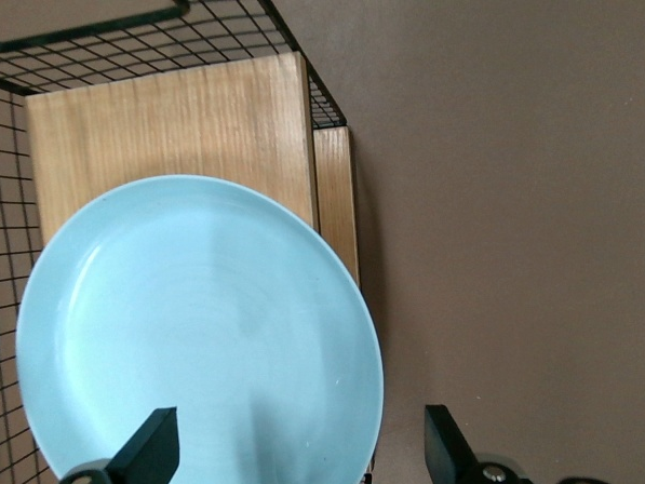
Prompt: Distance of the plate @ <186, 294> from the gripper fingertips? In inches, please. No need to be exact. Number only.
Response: 3

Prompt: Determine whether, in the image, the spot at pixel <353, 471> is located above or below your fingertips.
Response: below

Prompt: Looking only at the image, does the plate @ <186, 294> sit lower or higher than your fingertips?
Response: higher

